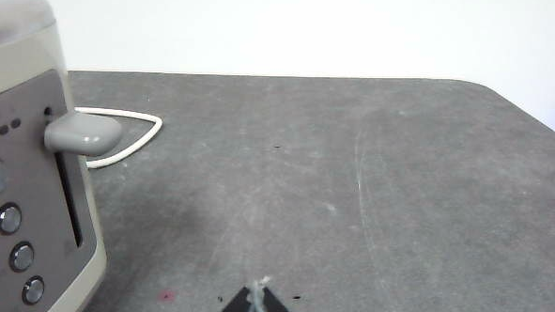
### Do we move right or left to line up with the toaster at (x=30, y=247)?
left

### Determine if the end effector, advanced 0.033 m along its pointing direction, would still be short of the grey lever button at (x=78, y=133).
yes

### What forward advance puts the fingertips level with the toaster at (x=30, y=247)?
6.1 cm

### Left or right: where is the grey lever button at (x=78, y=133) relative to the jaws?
left

